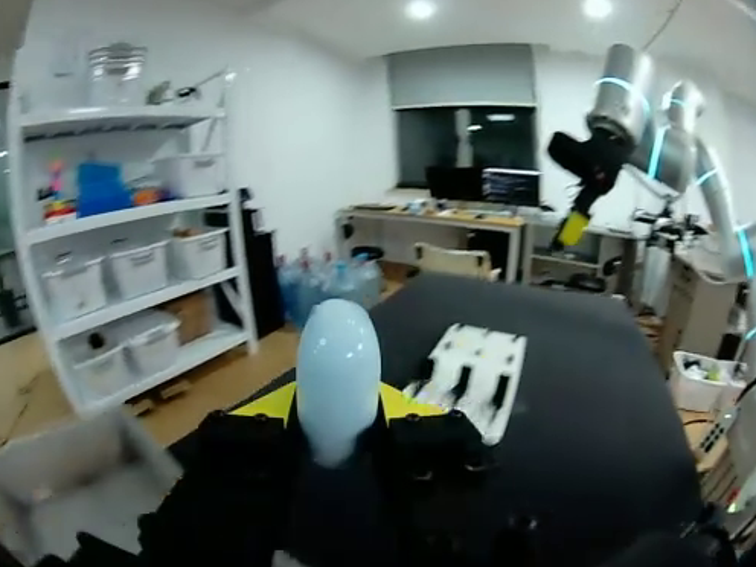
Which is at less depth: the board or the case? case
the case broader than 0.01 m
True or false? true
